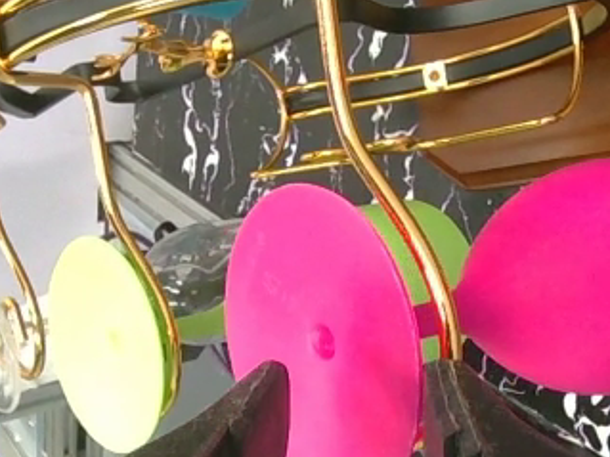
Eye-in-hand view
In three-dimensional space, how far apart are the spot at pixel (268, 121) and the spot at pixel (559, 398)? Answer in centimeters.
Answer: 33.5 cm
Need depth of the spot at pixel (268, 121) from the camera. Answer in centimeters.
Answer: 64.2 cm
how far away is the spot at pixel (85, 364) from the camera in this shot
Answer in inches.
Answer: 11.0 in
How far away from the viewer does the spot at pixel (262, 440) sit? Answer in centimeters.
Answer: 12.8 cm
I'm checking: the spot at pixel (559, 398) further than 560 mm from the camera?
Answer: No
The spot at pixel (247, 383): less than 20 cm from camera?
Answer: Yes
